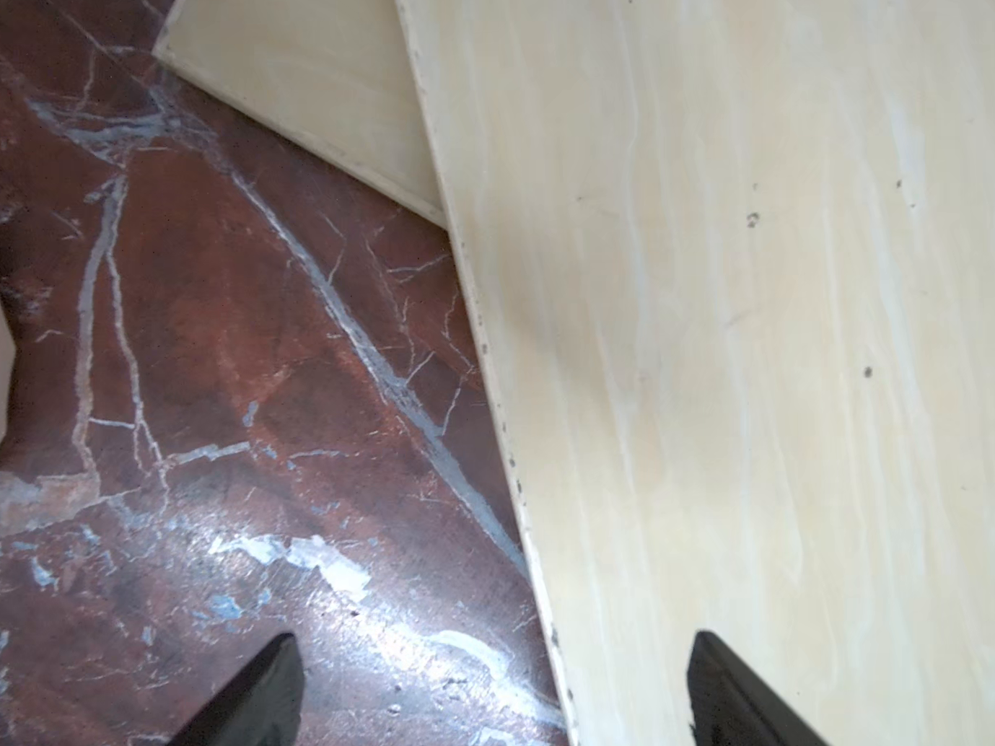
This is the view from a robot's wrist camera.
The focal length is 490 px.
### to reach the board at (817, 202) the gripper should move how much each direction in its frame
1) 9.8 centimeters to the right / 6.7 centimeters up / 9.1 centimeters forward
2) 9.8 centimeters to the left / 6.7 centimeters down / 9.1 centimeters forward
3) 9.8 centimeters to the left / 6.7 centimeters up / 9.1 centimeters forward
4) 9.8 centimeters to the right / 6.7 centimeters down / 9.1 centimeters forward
1)

